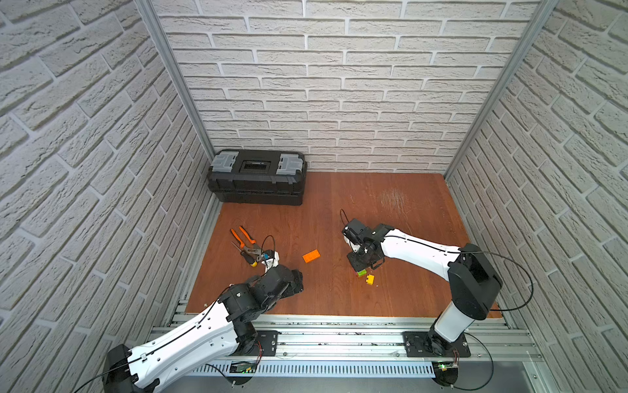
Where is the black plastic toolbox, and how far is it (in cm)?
(259, 176), 98.4 cm
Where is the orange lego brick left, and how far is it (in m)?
(314, 254), 0.947 m
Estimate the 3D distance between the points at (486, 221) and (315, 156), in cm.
80.1
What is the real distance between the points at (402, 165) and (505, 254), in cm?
57.9
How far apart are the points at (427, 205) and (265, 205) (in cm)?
76.5
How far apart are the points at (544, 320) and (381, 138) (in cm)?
85.5
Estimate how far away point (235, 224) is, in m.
1.047
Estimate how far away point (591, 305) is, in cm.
59.4
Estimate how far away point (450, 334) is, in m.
0.617
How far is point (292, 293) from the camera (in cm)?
69.1
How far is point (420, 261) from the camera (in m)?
0.543
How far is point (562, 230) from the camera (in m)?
0.665
